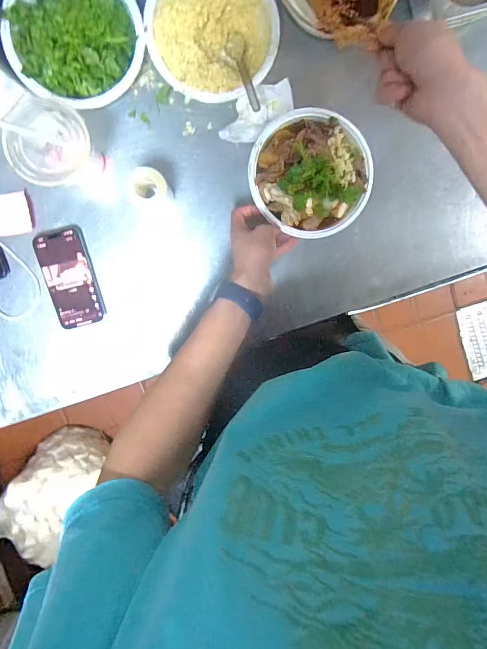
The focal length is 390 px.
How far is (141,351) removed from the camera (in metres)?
0.633

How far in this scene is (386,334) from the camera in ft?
4.716

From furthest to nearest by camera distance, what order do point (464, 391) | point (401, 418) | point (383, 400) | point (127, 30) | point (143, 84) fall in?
point (143, 84) → point (127, 30) → point (464, 391) → point (383, 400) → point (401, 418)

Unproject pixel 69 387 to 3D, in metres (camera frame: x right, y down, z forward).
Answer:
(-0.276, 0.099, 0.639)

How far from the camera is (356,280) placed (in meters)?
0.633

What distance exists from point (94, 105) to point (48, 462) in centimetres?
115.6

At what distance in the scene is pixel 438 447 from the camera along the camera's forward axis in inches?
10.71

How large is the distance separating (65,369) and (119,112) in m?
0.395

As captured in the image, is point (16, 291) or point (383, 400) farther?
point (16, 291)

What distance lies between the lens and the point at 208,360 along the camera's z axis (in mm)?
419

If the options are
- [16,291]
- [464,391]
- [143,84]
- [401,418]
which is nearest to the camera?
[401,418]

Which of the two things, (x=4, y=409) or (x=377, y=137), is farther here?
(x=4, y=409)

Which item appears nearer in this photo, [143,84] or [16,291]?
[143,84]

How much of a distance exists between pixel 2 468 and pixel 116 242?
1.135m

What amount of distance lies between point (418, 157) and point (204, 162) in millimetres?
330

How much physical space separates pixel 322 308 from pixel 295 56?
14.91 inches

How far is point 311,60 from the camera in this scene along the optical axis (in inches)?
22.06

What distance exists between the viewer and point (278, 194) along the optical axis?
53.0cm

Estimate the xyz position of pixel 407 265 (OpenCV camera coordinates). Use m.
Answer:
(0.269, -0.097, 0.632)

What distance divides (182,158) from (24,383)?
42.8 centimetres

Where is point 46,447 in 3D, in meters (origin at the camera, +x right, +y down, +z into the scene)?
(-0.658, 0.409, 1.352)

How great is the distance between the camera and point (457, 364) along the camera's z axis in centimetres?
149.1

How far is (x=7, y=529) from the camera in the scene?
1212mm
